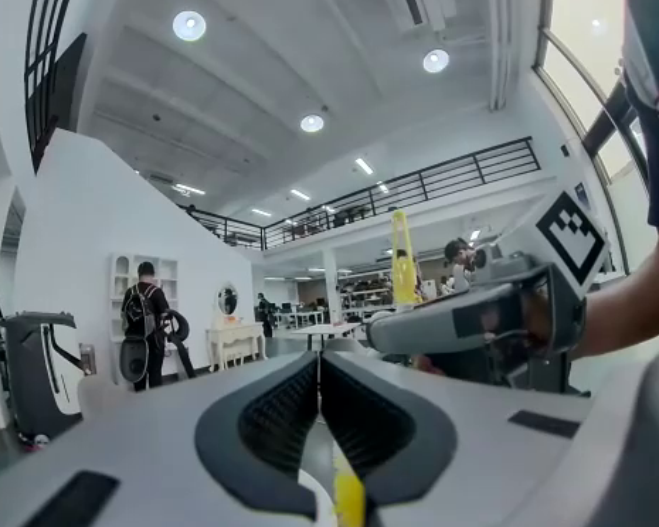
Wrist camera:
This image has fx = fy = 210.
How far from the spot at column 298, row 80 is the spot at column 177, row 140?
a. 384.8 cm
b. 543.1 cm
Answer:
a. 384.8 cm
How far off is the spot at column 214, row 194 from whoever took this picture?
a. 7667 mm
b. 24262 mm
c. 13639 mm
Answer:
a. 7667 mm
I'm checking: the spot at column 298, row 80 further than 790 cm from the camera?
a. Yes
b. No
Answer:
b. No
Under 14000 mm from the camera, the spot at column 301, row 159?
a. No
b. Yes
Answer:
b. Yes
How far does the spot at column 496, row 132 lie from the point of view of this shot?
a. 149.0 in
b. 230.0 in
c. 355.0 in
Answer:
a. 149.0 in
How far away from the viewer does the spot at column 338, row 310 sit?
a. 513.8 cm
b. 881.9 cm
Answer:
a. 513.8 cm
